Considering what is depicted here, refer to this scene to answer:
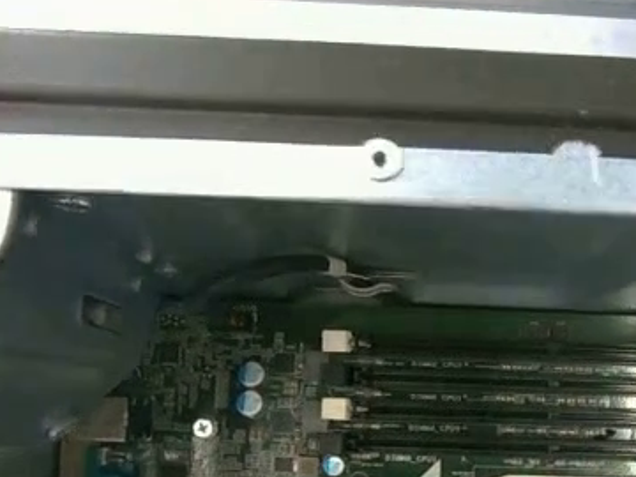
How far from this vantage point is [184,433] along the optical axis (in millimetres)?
221

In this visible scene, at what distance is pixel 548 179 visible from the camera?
80 millimetres

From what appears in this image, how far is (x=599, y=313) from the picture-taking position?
0.717 feet

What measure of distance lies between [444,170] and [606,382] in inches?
6.51

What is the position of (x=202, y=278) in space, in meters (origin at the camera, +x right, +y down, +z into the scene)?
(-0.029, 0.010, 0.178)

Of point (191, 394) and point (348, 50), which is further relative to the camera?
point (191, 394)

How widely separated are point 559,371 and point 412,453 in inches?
2.13

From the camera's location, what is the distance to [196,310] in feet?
0.75

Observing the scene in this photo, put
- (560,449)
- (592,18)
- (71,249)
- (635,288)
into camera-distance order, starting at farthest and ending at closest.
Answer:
(592,18) > (560,449) > (635,288) > (71,249)

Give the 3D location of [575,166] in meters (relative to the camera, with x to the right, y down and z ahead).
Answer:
(0.030, -0.008, 0.080)

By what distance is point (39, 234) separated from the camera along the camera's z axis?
117mm

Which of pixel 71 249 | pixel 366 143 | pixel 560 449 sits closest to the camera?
pixel 366 143

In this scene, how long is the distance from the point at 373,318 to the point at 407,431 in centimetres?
3.8

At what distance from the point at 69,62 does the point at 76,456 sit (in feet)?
0.49

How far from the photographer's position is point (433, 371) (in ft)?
0.72

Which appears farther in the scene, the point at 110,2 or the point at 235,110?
the point at 110,2

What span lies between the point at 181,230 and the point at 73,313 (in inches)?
1.08

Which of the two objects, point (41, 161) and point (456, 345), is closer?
point (41, 161)

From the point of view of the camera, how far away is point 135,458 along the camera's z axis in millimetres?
219

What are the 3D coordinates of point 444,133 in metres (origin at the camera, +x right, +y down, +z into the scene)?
(0.015, -0.012, 0.082)

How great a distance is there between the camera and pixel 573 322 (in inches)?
8.68

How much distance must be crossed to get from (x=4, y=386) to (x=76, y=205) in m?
0.03

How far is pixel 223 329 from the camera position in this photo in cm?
22.8
